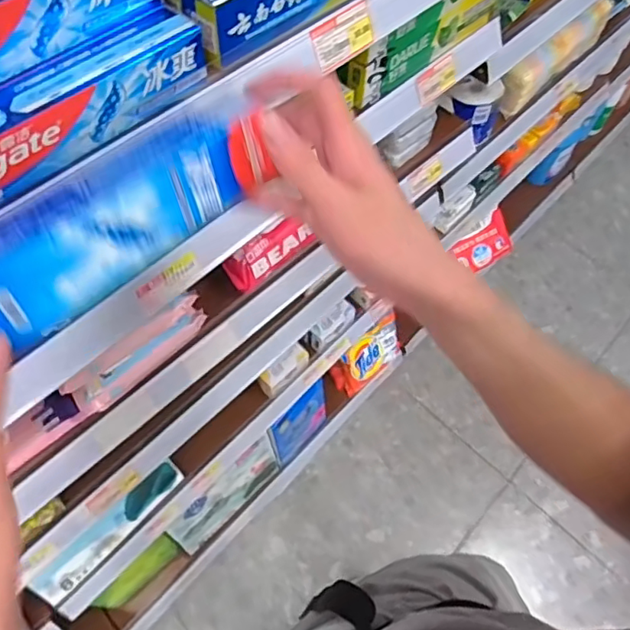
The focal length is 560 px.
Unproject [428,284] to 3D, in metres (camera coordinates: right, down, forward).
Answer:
(0.064, -0.018, 0.321)

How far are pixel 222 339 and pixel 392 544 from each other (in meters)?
0.903

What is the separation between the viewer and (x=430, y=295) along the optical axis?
322 mm

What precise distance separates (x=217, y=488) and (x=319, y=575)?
0.409 meters

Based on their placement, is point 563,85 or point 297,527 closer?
point 563,85

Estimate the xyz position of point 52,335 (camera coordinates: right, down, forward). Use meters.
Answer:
(-0.215, 0.016, 0.457)

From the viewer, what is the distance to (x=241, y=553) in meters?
1.362

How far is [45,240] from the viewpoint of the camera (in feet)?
0.811

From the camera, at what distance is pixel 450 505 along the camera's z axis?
4.953ft

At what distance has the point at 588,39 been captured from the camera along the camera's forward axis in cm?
107.3

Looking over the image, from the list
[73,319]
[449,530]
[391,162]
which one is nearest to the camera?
[73,319]

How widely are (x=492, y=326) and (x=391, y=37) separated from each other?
35.4 cm

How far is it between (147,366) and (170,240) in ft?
1.153

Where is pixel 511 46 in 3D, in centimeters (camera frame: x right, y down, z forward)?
(28.8, -39.5, 79.8)

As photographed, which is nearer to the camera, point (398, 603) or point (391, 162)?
point (398, 603)

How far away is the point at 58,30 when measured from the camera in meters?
0.327

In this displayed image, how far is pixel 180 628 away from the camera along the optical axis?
1.299 metres

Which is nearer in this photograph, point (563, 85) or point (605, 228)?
point (563, 85)

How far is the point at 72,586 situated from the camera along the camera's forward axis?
0.903 metres

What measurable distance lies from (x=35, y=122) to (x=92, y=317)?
0.662ft

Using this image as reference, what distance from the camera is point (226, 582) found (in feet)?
4.381

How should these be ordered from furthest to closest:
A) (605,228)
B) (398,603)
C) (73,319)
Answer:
(605,228), (398,603), (73,319)

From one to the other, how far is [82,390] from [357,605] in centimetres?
33.7
